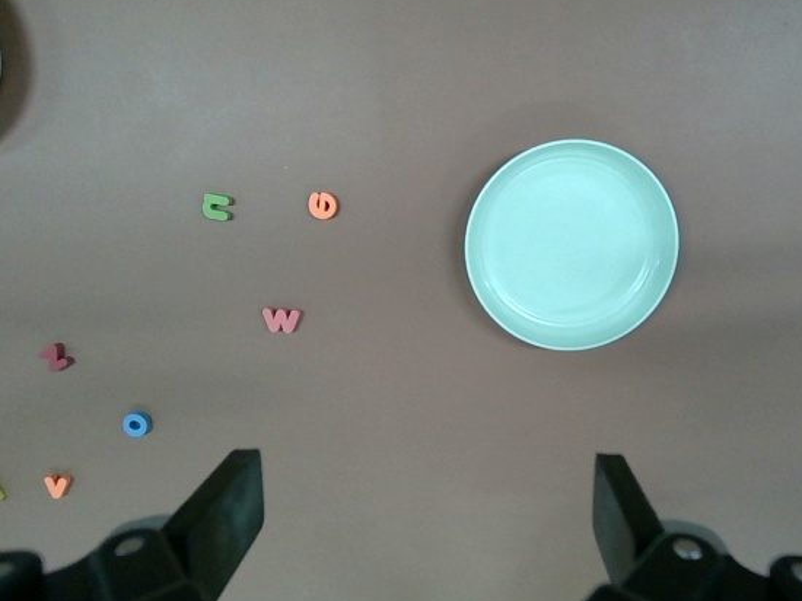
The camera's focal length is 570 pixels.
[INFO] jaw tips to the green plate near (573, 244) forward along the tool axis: 38.2 cm
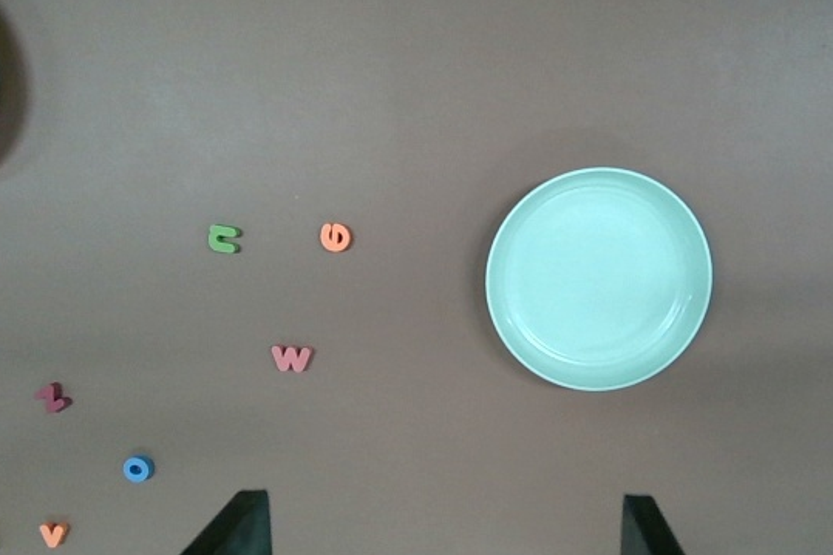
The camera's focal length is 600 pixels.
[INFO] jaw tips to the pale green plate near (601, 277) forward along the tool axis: 38.2 cm
